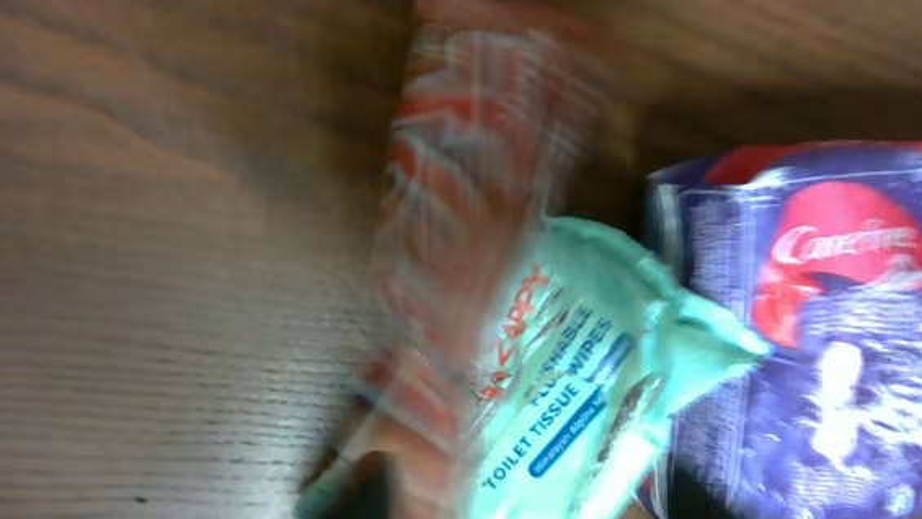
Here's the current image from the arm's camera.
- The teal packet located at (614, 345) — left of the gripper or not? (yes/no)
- no
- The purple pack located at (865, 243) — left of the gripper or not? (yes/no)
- no
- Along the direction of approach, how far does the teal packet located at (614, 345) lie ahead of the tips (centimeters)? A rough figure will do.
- It's 5 cm.
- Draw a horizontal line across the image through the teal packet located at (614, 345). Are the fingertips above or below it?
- In the image, the fingertips are below the teal packet located at (614, 345).
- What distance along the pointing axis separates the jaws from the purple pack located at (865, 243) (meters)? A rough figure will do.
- That'd be 0.06 m.
